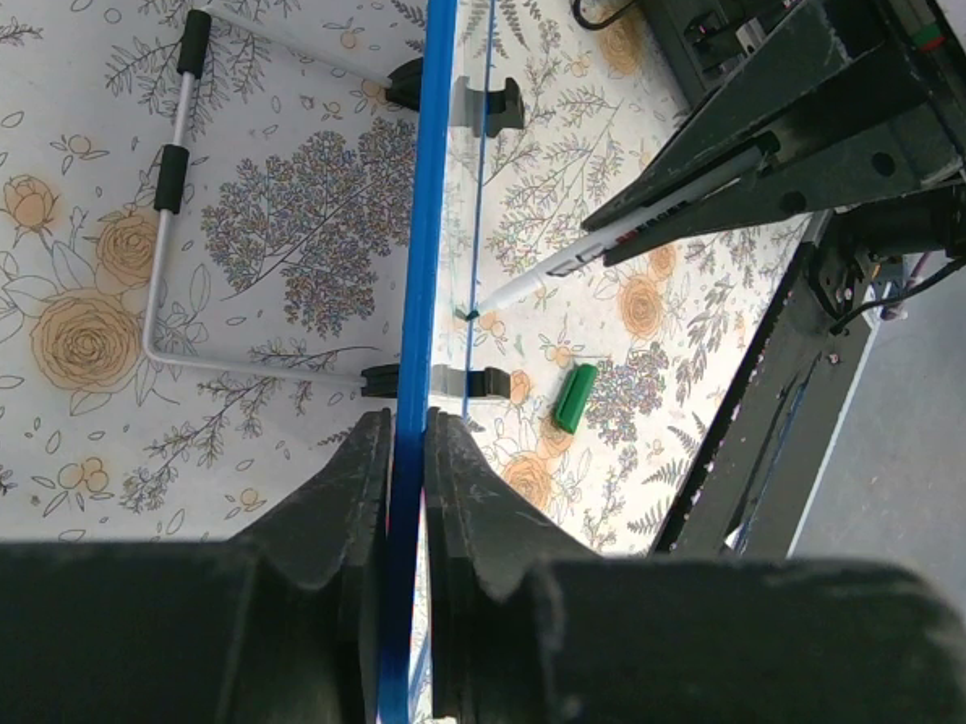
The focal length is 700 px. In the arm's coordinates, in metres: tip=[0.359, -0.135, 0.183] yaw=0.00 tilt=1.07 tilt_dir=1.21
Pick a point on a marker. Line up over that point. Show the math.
Marker: pixel (595, 245)
Where the gripper would land: (199, 415)
Gap right in the image ≈ 0.121 m
Gap up in the image ≈ 0.066 m
Image right, in the arm's axes = (cos(yaw), sin(yaw)) = (cos(0.00), sin(0.00)) = (1.000, 0.000)
Image up, in the arm's axes = (-sin(yaw), cos(yaw)) = (0.000, 1.000)
Move = gap right · image right + gap up · image up = 0.121 · (1.000, 0.000) + 0.066 · (0.000, 1.000) = (0.121, 0.066) m
Goal = tip + move = (0.359, -0.135) + (0.121, 0.066) = (0.480, -0.069) m
Length of the move = √(0.121² + 0.066²) = 0.138 m
Lined up already (within 0.02 m)? 0.138 ≥ 0.02, so no
